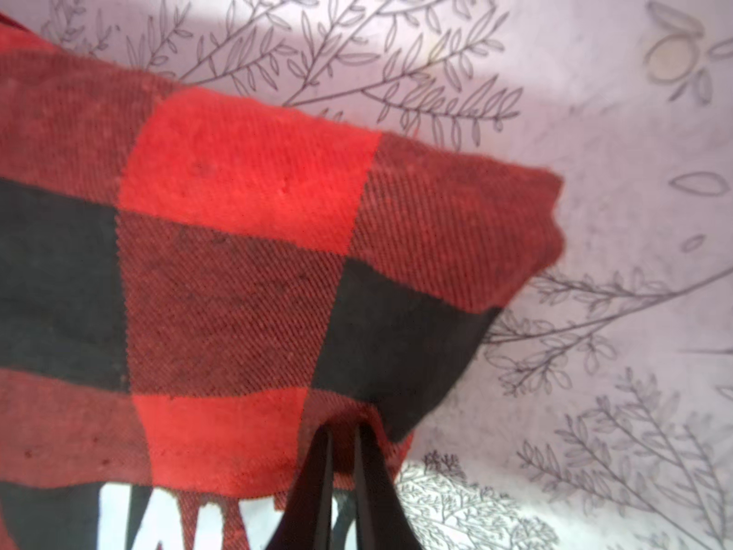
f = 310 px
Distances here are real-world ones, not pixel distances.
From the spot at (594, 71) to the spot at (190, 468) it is 14 cm.
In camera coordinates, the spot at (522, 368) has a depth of 8 cm.
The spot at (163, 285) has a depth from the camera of 6 cm.
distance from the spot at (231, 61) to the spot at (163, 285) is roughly 6 cm
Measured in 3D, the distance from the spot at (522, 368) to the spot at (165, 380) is 9 cm.
